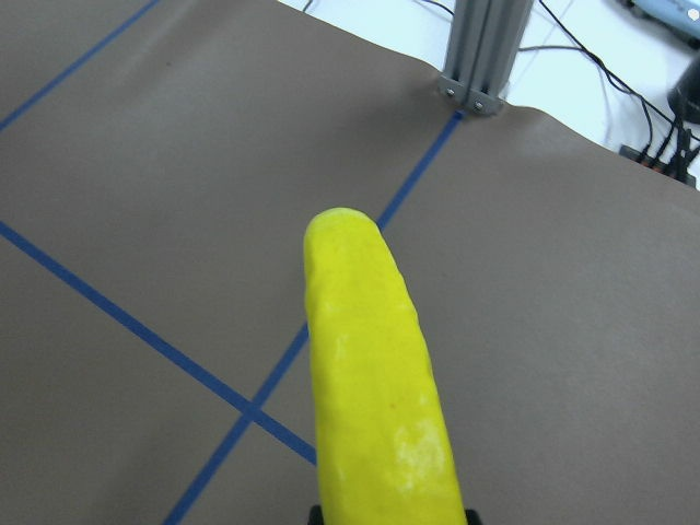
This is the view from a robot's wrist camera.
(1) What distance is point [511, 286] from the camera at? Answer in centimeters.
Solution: 47
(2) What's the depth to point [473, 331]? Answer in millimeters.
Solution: 447
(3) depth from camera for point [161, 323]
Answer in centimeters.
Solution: 43
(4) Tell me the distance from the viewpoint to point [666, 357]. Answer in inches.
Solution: 17
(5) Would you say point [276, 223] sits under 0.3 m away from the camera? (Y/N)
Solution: N
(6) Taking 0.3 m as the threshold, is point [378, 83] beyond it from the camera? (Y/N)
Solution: Y
